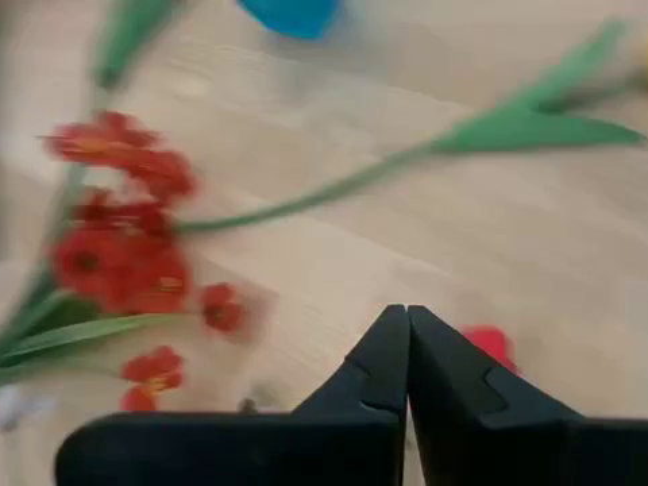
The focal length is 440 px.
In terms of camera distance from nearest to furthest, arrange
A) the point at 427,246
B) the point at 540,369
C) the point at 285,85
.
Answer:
the point at 540,369
the point at 427,246
the point at 285,85

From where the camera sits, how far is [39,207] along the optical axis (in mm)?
318

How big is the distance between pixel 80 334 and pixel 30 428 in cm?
7.2

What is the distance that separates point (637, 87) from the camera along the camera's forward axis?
0.212 m

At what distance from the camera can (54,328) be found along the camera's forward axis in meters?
0.256

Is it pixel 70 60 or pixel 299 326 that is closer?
pixel 299 326

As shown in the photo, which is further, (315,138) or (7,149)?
(7,149)

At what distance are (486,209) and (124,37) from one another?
0.970 ft

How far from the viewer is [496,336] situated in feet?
0.626

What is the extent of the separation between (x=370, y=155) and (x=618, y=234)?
0.444ft

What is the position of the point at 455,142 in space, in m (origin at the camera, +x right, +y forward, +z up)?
(0.072, 0.231, 0.055)

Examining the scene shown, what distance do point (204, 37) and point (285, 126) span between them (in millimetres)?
109

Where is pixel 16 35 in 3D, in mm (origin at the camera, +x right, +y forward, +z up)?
(-256, 391, 174)

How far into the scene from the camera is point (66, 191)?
1.035 ft

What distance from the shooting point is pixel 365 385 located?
0.064 m

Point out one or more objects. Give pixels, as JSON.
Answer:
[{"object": "red bud", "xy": [488, 347]}]

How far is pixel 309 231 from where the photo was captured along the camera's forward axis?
0.247 meters

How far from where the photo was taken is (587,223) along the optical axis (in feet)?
0.659
